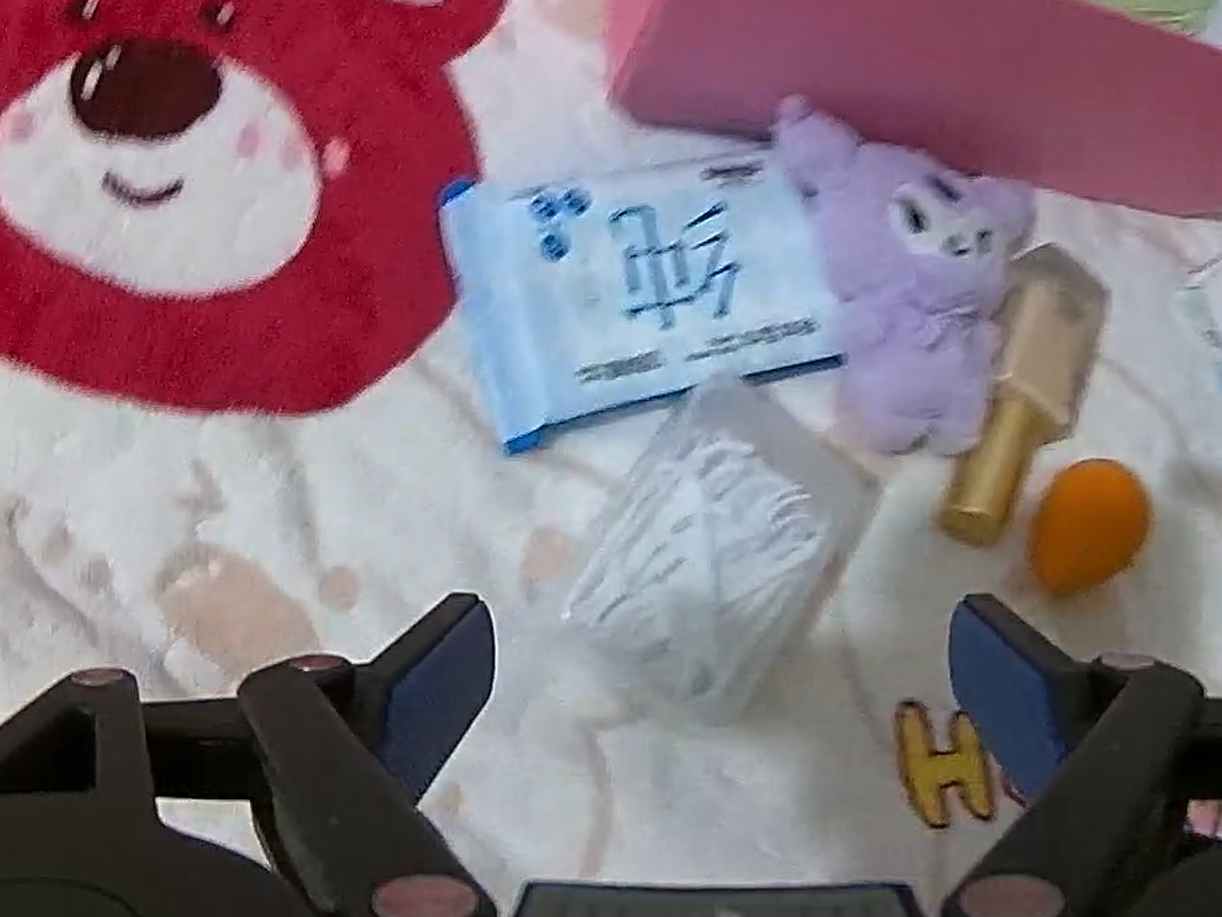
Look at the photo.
Measured against the purple plush toy at pixel (920, 239), does the blue-and-white packet at pixel (608, 293) sit left or right in the frame?
a: left
b: right
a: left
Is the blue-and-white packet at pixel (608, 293) too wide for gripper fingers that max out at 10cm?
a: No
b: Yes
a: No
